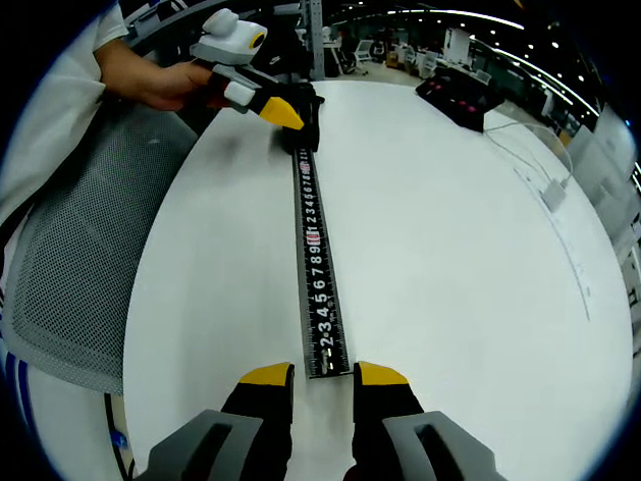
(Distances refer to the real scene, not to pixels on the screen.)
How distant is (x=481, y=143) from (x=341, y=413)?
431 mm

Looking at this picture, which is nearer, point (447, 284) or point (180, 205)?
point (447, 284)

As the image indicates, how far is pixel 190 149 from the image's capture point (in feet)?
1.092

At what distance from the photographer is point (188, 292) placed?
15.6 centimetres

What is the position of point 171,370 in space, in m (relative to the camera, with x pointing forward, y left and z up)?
(0.119, 0.121, -0.101)

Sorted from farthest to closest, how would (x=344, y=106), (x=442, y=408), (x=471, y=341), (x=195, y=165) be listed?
(x=344, y=106) > (x=195, y=165) > (x=471, y=341) > (x=442, y=408)

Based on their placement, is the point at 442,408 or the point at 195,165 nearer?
the point at 442,408

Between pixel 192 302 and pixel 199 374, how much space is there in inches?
2.37

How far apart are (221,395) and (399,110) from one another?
1.543 feet

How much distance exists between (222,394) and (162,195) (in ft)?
0.970

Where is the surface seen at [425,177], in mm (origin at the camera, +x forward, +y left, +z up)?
(217, -118, 73)

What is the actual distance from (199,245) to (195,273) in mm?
30

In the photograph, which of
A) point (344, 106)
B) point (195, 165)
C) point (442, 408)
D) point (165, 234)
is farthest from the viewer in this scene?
point (344, 106)

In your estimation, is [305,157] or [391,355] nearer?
[391,355]

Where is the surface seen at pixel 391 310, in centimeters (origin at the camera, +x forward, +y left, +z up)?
(14.3, -5.1, -5.0)

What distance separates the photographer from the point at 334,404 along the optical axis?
10.9cm

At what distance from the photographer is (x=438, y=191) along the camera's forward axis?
0.206 meters

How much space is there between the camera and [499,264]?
0.509 ft

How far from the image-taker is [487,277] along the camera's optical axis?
0.491 feet

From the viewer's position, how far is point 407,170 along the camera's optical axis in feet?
0.732

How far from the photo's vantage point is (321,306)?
135 millimetres

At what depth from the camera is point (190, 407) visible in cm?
10.4

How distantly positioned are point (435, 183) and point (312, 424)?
252 mm
